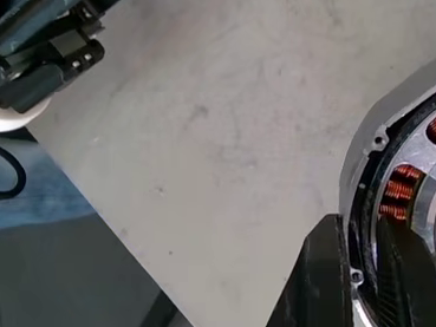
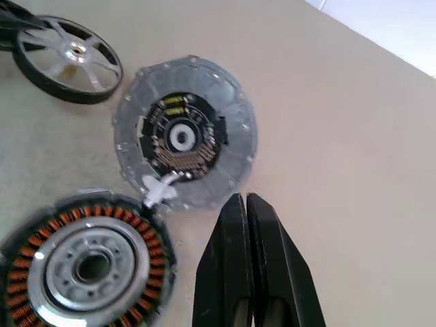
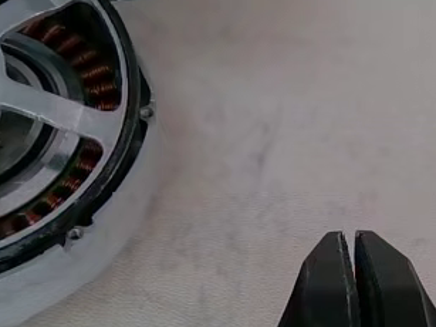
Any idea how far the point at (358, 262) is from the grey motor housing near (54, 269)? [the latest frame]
6 centimetres
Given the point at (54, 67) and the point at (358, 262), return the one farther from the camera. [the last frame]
The point at (54, 67)
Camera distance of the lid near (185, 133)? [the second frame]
15 centimetres
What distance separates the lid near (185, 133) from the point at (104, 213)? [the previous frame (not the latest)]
7 centimetres
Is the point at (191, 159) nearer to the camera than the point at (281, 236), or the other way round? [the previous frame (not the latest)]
The point at (281, 236)
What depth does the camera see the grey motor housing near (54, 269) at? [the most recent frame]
12 centimetres
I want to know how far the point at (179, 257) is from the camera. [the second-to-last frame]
17 centimetres
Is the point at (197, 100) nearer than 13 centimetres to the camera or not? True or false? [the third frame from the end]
False
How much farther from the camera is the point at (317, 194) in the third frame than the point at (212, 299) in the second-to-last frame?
9 centimetres
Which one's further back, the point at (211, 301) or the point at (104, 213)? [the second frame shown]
The point at (104, 213)
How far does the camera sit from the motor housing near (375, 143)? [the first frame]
9 centimetres
